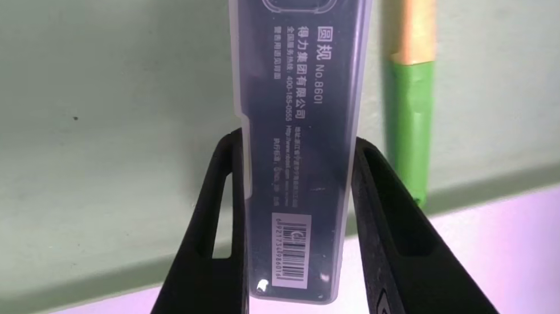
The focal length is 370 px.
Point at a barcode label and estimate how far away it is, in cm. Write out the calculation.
Location: (291, 225)
Edges: (272, 249), (309, 251)
Size in the image = √((309 - 272)² + (251 - 249)²) = 37 px
True size ≈ 1.5 cm
Distance from the camera = focal length × true size / size in the image = 370 × 1.5 / 37 = 15.0 cm
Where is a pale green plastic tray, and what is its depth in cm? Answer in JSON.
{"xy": [68, 112], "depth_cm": 15.0}
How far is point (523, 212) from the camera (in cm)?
21.2
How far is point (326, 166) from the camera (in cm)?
12.8
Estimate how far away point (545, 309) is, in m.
0.25
